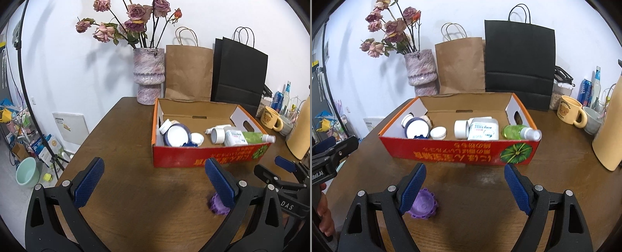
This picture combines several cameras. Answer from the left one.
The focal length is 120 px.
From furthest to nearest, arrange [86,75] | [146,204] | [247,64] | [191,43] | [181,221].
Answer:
[86,75] > [191,43] > [247,64] > [146,204] > [181,221]

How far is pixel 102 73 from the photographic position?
0.560 m

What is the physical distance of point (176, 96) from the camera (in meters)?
0.506

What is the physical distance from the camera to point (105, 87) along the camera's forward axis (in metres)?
0.604

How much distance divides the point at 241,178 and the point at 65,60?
98.8 cm

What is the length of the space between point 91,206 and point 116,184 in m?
0.073

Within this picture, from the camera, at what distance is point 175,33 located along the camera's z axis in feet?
1.348

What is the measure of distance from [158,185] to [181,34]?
1.829 ft

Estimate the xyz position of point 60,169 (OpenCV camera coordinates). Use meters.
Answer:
(-0.991, 0.495, 0.887)

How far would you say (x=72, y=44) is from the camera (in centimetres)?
46.3

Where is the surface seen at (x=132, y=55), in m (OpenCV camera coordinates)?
(-0.104, -0.319, 0.497)

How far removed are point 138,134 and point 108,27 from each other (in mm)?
357

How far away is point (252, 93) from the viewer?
15.15 inches

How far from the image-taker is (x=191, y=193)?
0.193 m

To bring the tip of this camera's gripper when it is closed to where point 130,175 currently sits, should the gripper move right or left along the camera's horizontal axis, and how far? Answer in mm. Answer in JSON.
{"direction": "left", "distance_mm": 49}

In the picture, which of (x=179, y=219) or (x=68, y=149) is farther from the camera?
(x=68, y=149)

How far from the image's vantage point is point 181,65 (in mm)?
445

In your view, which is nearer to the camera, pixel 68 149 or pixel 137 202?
pixel 137 202

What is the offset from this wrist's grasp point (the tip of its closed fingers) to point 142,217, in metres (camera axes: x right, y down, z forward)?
(-0.020, 0.125, 0.024)

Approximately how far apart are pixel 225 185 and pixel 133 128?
325 millimetres

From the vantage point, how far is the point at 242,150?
0.208 metres

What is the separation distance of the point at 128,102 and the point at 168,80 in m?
0.202

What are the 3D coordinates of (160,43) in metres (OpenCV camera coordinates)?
(0.027, -0.352, 0.448)

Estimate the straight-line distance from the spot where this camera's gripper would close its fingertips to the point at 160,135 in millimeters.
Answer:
155

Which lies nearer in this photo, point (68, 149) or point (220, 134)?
point (220, 134)

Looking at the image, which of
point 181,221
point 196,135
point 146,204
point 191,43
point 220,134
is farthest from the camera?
point 191,43

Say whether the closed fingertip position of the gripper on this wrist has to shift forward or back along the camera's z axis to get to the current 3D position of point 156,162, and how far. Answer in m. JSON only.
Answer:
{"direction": "forward", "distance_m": 0.104}
